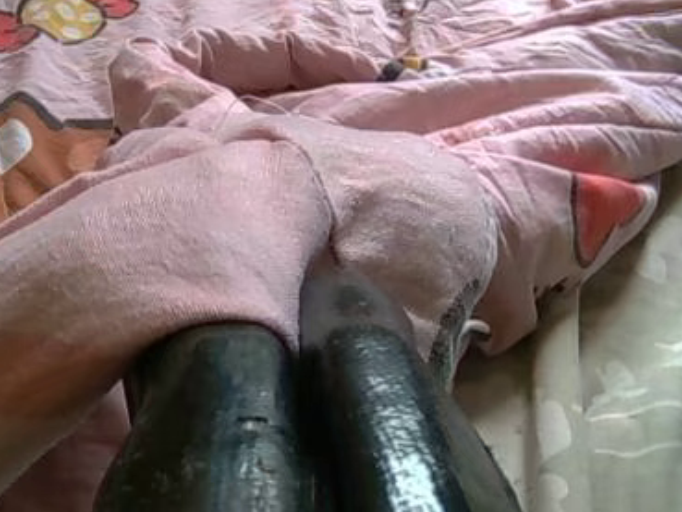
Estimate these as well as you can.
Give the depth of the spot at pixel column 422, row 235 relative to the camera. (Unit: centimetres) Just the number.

11.6

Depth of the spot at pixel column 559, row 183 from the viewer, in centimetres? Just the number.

35.5

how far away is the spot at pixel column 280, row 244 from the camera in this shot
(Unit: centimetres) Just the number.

8.3

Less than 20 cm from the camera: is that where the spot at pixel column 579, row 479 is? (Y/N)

N

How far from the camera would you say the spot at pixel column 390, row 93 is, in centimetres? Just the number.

40.3

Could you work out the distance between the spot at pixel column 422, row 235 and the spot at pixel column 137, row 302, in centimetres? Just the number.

5.6

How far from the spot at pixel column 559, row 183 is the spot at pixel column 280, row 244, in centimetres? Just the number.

29.4

